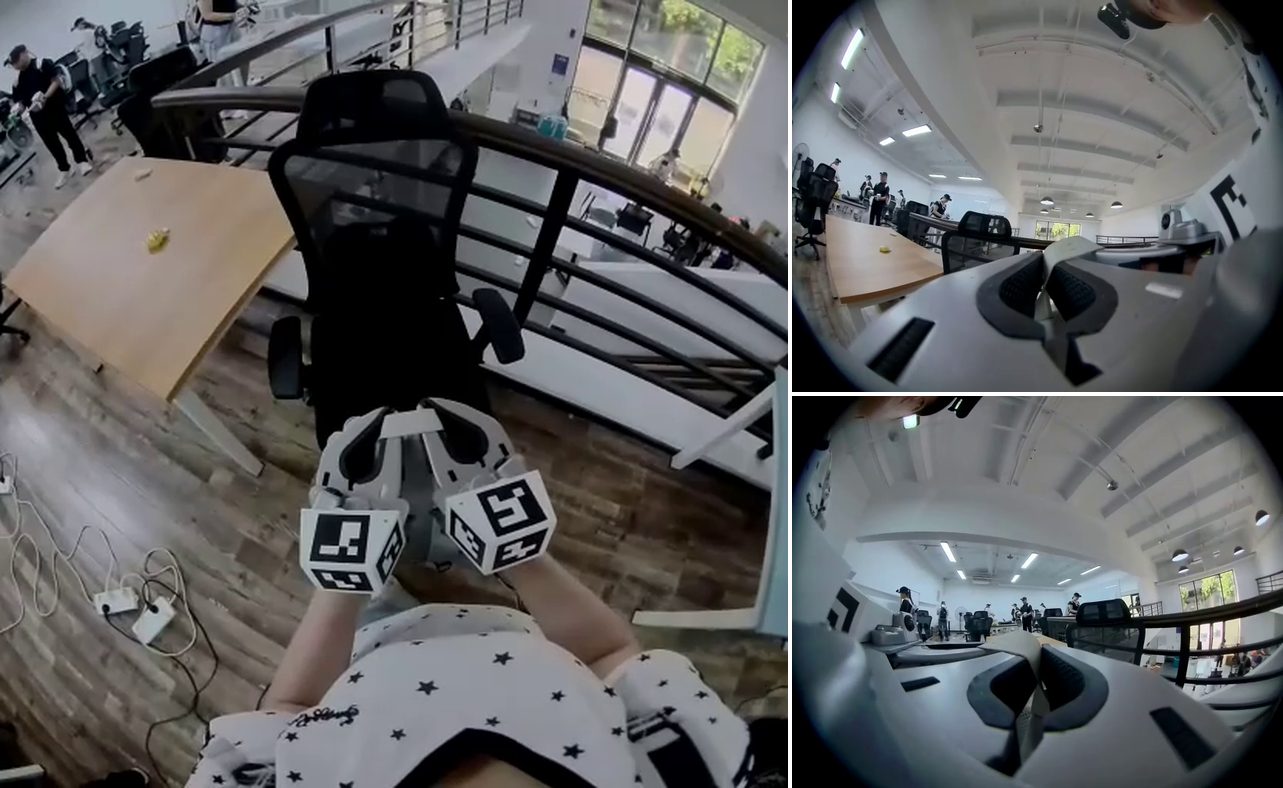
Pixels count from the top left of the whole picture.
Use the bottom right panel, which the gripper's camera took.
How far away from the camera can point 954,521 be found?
1313 millimetres

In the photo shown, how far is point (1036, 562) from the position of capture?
4.807 metres

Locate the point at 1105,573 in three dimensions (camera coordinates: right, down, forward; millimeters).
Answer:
(2964, -712, 4698)

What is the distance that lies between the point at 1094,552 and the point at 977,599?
522.0cm

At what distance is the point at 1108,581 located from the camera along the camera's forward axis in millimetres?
4608

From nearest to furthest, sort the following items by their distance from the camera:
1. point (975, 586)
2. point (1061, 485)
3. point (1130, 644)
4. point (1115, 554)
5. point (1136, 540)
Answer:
point (1130, 644) < point (1061, 485) < point (1115, 554) < point (1136, 540) < point (975, 586)

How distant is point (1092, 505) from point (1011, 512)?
2.271 metres

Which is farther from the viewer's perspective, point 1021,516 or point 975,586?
point 975,586

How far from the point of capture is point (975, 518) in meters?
1.452

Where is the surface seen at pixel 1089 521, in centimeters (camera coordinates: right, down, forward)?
(127.6, -172.3, 258.1)

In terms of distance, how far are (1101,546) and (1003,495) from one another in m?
2.445

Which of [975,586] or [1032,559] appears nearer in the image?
[1032,559]

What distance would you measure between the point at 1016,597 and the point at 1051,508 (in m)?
4.379

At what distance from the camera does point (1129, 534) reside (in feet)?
10.777

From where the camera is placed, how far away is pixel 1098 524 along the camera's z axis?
275.1 cm

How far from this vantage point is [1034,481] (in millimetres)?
1801

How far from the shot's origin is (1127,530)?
3300 mm
